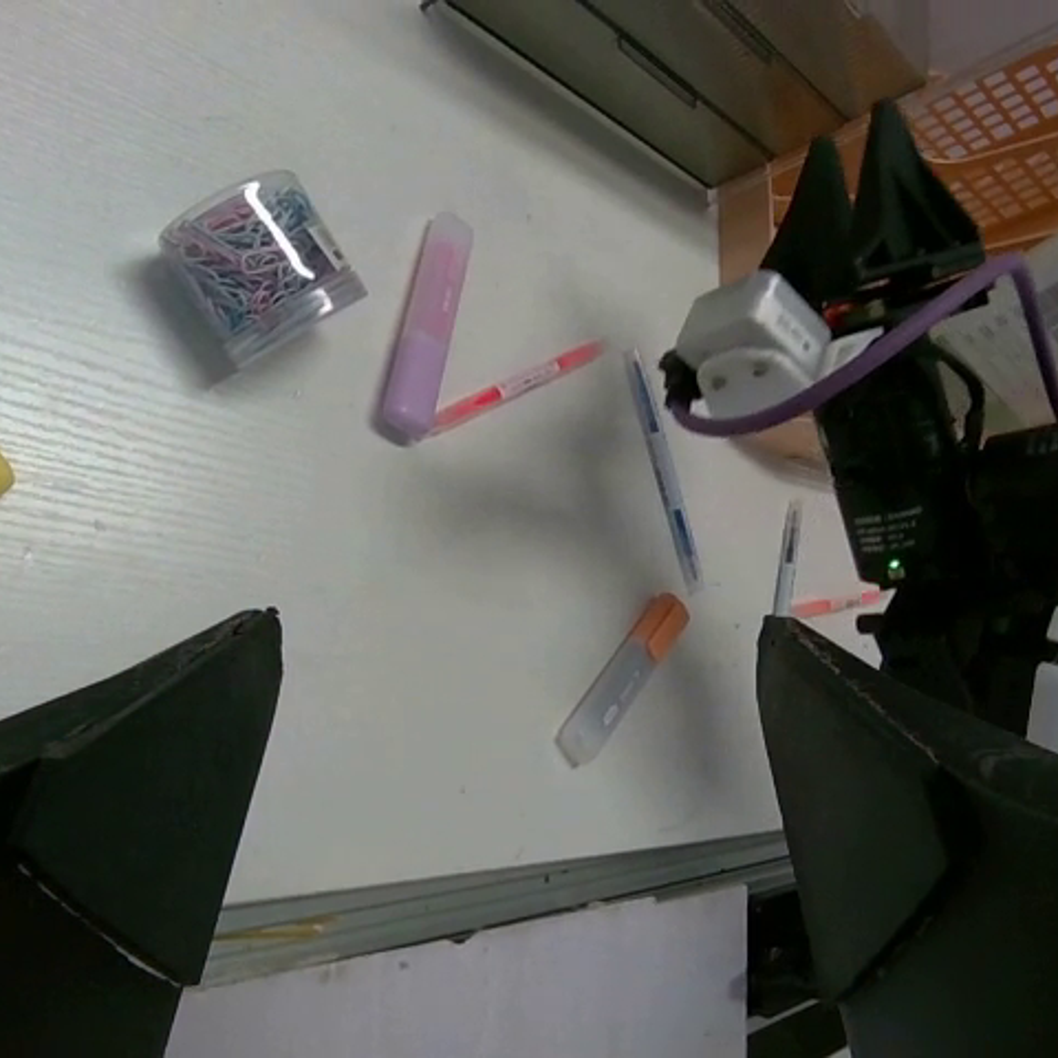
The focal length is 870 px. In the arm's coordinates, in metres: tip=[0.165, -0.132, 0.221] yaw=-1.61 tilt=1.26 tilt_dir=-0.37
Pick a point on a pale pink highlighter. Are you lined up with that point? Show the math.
Pale pink highlighter: pixel (422, 327)
Spot straight below the gripper: (87, 683)
Gap right in the picture ≈ 0.117 m
Gap up in the picture ≈ 0.167 m
Picture right, in the arm's axes = (cos(yaw), sin(yaw)) = (cos(-1.61), sin(-1.61)) = (-0.039, -0.999)
Picture up, in the arm's axes = (-sin(yaw), cos(yaw)) = (0.999, -0.039)
Move = gap right * picture right + gap up * picture up = 0.117 * (-0.039, -0.999) + 0.167 * (0.999, -0.039) = (0.162, -0.123) m
Target = tip + move = (0.165, -0.132) + (0.162, -0.123) = (0.327, -0.255) m
Distance to move = sqrt(0.162^2 + (-0.123)^2) = 0.203 m
Lined up (within 0.02 m)? 0.203 >= 0.02, so no
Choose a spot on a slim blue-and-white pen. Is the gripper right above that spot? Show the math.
Slim blue-and-white pen: pixel (662, 468)
Spot straight below the gripper: (87, 683)
Gap right in the picture ≈ 0.306 m
Gap up in the picture ≈ 0.145 m
Picture right, in the arm's axes = (cos(yaw), sin(yaw)) = (cos(-1.61), sin(-1.61)) = (-0.039, -0.999)
Picture up, in the arm's axes = (-sin(yaw), cos(yaw)) = (0.999, -0.039)
Move = gap right * picture right + gap up * picture up = 0.306 * (-0.039, -0.999) + 0.145 * (0.999, -0.039) = (0.133, -0.311) m
Target = tip + move = (0.165, -0.132) + (0.133, -0.311) = (0.298, -0.443) m
Distance to move = sqrt(0.133^2 + (-0.311)^2) = 0.338 m
Lined up (within 0.02 m)? 0.338 >= 0.02, so no
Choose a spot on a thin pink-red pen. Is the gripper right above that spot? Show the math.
Thin pink-red pen: pixel (519, 382)
Spot straight below the gripper: (87, 683)
Gap right in the picture ≈ 0.187 m
Gap up in the picture ≈ 0.163 m
Picture right, in the arm's axes = (cos(yaw), sin(yaw)) = (cos(-1.61), sin(-1.61)) = (-0.039, -0.999)
Picture up, in the arm's axes = (-sin(yaw), cos(yaw)) = (0.999, -0.039)
Move = gap right * picture right + gap up * picture up = 0.187 * (-0.039, -0.999) + 0.163 * (0.999, -0.039) = (0.156, -0.193) m
Target = tip + move = (0.165, -0.132) + (0.156, -0.193) = (0.321, -0.325) m
Distance to move = sqrt(0.156^2 + (-0.193)^2) = 0.248 m
Lined up (within 0.02 m)? 0.248 >= 0.02, so no
